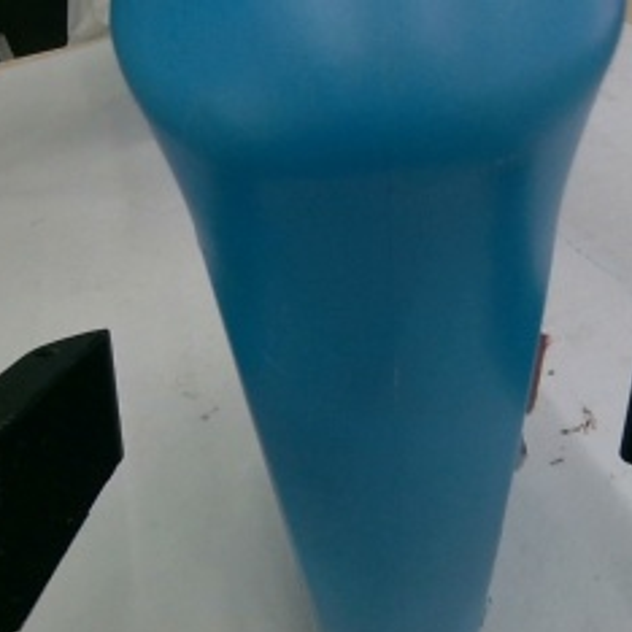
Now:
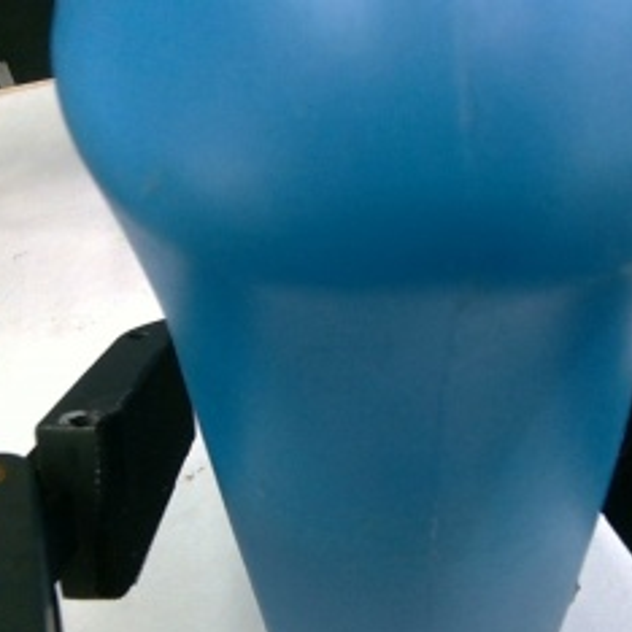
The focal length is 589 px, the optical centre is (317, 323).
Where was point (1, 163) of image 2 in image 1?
[12, 134]
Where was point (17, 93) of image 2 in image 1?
[20, 65]
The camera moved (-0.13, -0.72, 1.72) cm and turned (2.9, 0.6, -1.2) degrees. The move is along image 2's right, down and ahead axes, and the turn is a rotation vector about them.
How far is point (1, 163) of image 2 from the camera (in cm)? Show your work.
Match in image 1: (12, 134)
Lens distortion: small
With the camera's turn undone = (12, 134) rotated by (-2.9, -0.6, 1.2) degrees = (12, 159)
Shift in x = 12 − 1 = 11 px
Pixels from centre = 12 − 317 = -305 px
Depth = (focal length × move right − pixels from centre × move ahead) ÷ shift = (589 × (-0.13) − (-305) × 1.72) ÷ 11 = (-76.57 − (-524.6)) ÷ 11 = 448.03 ÷ 11 = 40.7 cm
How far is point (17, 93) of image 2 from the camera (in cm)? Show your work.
Match in image 1: (20, 65)
Lens distortion: small
With the camera's turn undone = (20, 65) rotated by (-2.9, -0.6, 1.2) degrees = (24, 92)
Shift in x = 24 − 17 = 7 px, too small to triangulate
Estimated depth ≈ 50.7 cm
